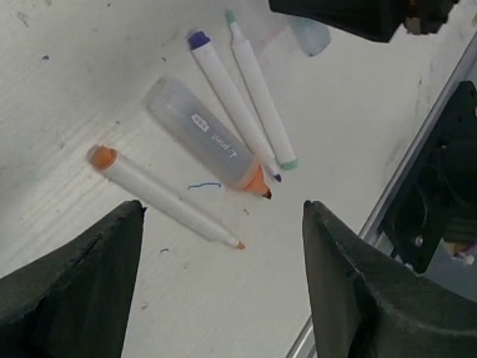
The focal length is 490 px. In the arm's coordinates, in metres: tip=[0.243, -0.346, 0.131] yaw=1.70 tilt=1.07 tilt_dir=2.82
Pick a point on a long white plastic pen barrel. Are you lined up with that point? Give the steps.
Long white plastic pen barrel: at (111, 164)
Spot straight below the gripper: (78, 185)
Offset right in the picture ≈ 0.012 m
Offset up in the picture ≈ 0.010 m
Picture right, in the arm's axes = (cos(yaw), sin(yaw)) = (cos(1.70), sin(1.70)) = (-0.129, 0.992)
Picture up, in the arm's axes = (-sin(yaw), cos(yaw)) = (-0.992, -0.129)
Move = offset right × picture right + offset up × picture up = 0.012 × (-0.129, 0.992) + 0.010 × (-0.992, -0.129) = (-0.011, 0.011) m
New position = tip + move = (0.243, -0.346) + (-0.011, 0.011) = (0.232, -0.335) m
Length of the move = √((-0.011)² + 0.011²) = 0.016 m
Lined up (within 0.02 m)? 0.016 < 0.02, so yes
